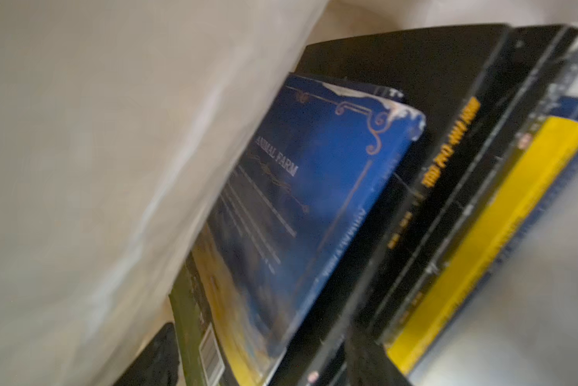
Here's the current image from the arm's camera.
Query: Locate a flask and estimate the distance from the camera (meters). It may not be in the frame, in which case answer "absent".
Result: absent
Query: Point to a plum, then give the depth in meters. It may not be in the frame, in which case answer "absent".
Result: absent
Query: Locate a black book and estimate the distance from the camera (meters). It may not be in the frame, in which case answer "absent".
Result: (433,153), 0.105m
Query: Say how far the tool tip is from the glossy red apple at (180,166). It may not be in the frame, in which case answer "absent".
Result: absent
